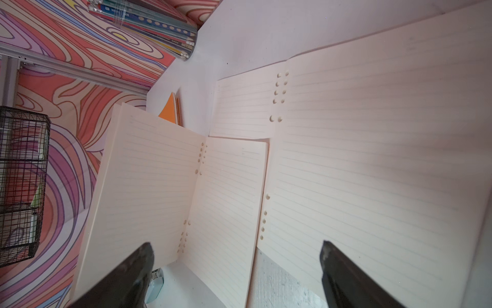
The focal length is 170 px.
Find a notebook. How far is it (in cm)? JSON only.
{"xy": [178, 190], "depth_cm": 30.5}
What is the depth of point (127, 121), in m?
0.219
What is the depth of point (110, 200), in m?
0.220
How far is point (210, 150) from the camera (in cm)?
31.4
